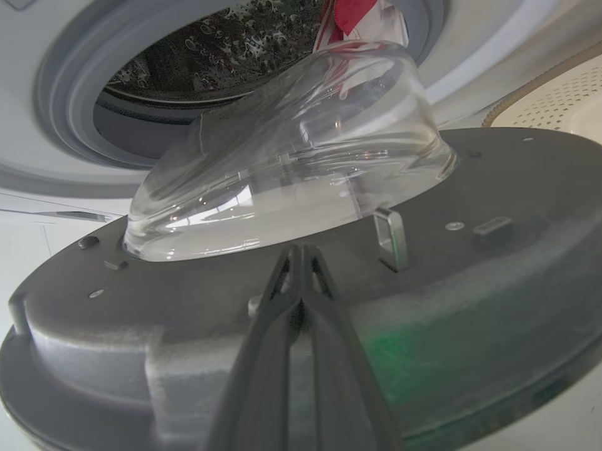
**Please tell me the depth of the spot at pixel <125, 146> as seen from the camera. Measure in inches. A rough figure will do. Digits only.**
13

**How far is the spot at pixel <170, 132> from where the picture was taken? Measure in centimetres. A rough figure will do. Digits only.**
39

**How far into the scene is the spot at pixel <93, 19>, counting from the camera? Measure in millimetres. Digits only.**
145

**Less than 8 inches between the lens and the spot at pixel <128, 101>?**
no

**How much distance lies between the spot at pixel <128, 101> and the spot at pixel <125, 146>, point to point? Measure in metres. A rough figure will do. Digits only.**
0.06

